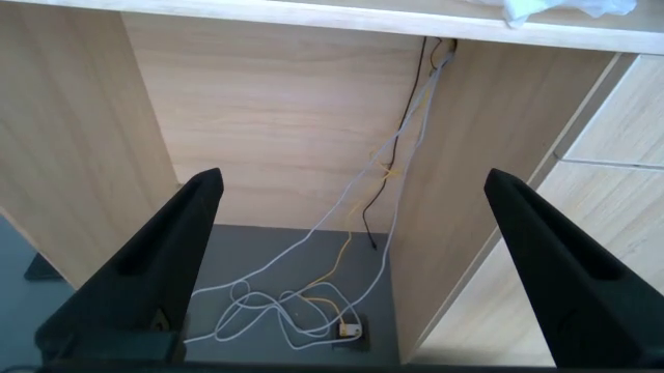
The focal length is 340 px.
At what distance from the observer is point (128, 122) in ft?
2.765

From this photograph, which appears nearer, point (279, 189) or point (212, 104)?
point (212, 104)

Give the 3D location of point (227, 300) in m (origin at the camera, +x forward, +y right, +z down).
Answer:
(1.115, -0.332, 0.332)

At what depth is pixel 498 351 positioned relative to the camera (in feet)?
2.911

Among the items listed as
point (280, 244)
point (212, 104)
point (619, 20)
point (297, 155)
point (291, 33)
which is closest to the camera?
point (619, 20)

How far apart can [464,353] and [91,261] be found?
0.904m

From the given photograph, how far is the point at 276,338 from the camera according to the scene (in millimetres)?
1059

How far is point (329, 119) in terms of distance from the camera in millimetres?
963

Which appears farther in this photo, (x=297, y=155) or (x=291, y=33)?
(x=297, y=155)

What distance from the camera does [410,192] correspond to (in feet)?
3.410

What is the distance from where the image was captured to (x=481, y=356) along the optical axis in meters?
0.917

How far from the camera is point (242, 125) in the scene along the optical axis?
98.5 centimetres

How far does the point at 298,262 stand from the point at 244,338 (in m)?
0.289

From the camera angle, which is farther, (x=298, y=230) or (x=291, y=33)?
(x=298, y=230)

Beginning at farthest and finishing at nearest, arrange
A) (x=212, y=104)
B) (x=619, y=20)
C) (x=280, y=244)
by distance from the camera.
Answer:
1. (x=280, y=244)
2. (x=212, y=104)
3. (x=619, y=20)

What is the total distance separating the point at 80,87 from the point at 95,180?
0.190 meters

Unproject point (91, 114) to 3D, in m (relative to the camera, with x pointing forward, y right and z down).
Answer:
(0.715, -0.491, -0.167)

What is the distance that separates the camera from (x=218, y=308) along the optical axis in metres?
1.100

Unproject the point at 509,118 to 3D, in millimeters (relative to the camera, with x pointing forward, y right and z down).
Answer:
(539, 270, -118)

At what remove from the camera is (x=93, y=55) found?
2.328 ft

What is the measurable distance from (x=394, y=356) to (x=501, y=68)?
0.847 metres

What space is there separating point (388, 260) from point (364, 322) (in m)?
0.233

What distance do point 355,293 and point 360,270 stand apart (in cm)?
8.3
